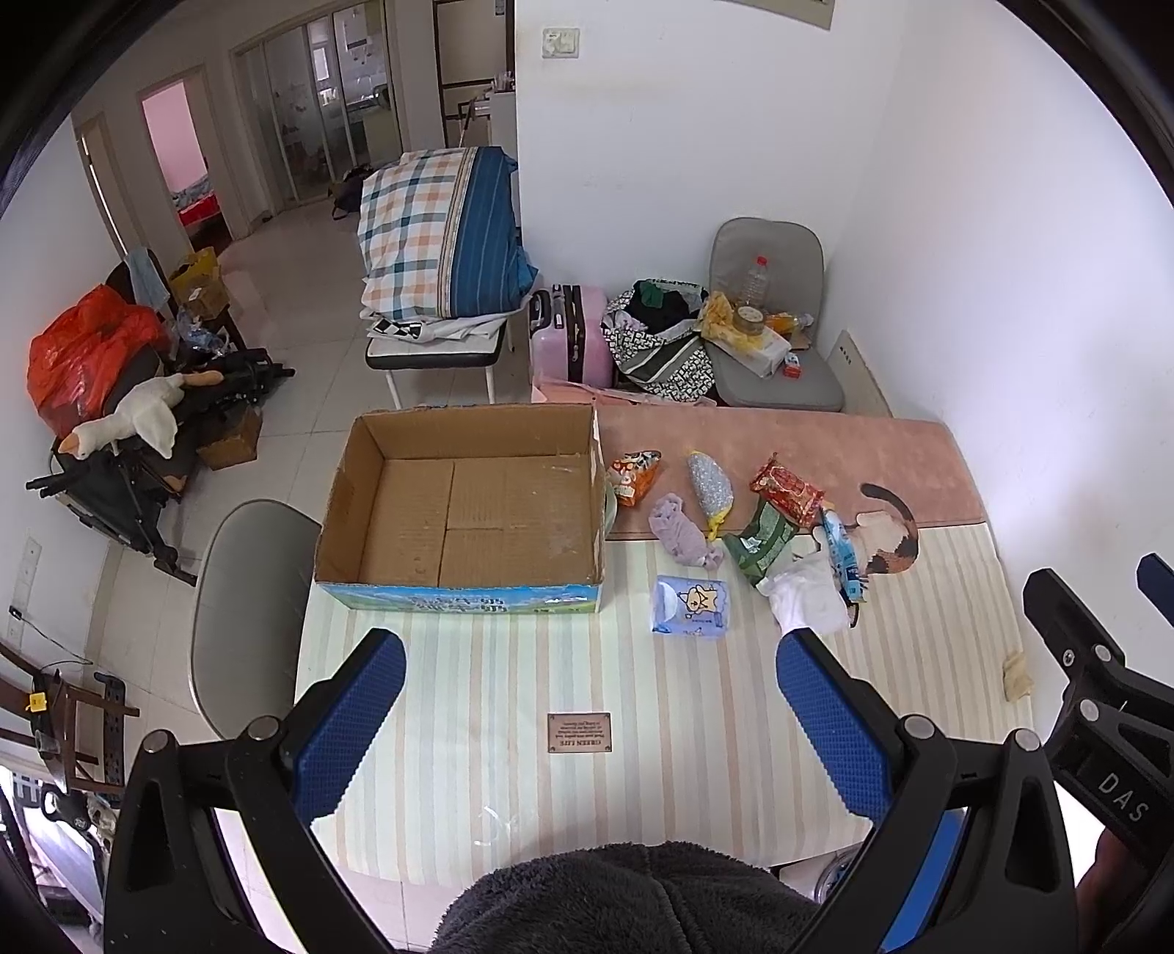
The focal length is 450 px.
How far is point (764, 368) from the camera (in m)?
1.164
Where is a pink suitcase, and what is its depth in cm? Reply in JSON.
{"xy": [572, 337], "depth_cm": 117.3}
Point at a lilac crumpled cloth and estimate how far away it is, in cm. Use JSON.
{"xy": [679, 530], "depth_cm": 57.4}
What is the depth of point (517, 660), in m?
0.518
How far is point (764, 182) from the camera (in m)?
0.969
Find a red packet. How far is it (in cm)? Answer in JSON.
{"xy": [789, 491], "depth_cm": 61.8}
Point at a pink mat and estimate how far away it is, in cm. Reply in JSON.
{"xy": [808, 447], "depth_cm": 70.4}
